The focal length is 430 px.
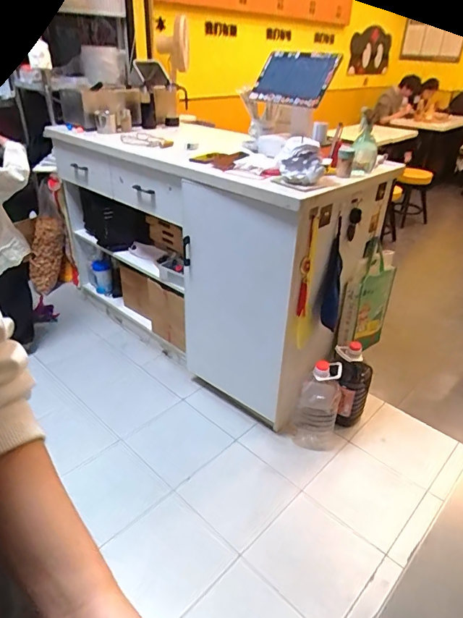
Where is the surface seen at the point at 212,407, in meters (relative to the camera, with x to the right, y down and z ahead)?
(-0.075, 0.384, 1.681)

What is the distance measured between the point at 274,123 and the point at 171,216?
0.50 m

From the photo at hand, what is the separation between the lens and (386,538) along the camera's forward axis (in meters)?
1.27

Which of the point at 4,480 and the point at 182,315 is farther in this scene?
the point at 182,315

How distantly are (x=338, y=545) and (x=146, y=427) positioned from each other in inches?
30.14

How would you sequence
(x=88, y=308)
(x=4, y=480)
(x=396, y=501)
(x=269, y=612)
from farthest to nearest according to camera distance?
(x=88, y=308), (x=396, y=501), (x=269, y=612), (x=4, y=480)

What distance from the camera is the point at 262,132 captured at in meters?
1.58

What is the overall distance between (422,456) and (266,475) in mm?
553

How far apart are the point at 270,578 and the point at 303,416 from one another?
52.1 centimetres

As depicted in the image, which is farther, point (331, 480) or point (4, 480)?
point (331, 480)

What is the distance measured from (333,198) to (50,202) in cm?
158.9

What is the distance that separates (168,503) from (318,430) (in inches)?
22.27

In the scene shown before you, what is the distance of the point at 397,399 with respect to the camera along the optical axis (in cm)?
202.5

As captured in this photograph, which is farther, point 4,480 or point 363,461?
point 363,461

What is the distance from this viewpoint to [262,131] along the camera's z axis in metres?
1.58

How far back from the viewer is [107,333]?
2.12 m

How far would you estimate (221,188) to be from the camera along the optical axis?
4.390ft

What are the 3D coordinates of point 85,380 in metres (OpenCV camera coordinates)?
(-0.649, 0.317, 1.911)

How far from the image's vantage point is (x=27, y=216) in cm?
241.1

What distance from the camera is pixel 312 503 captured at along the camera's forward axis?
137.0cm

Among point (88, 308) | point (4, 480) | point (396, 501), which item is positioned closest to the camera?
point (4, 480)

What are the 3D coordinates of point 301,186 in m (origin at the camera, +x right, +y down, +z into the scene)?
(0.193, -0.340, 1.189)

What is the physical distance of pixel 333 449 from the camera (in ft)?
5.00
